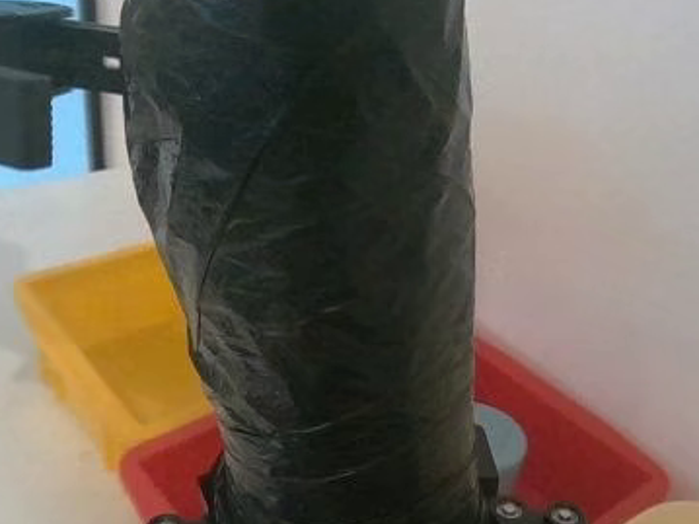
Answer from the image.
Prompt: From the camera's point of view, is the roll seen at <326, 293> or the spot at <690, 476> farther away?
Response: The spot at <690, 476>.

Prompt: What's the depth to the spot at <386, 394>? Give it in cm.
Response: 10.9 cm.

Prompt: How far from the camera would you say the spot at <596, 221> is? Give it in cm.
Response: 44.1 cm.

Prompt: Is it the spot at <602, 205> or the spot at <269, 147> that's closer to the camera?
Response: The spot at <269, 147>.

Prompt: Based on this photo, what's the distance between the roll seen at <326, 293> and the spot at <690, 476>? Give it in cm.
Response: 40.2 cm.

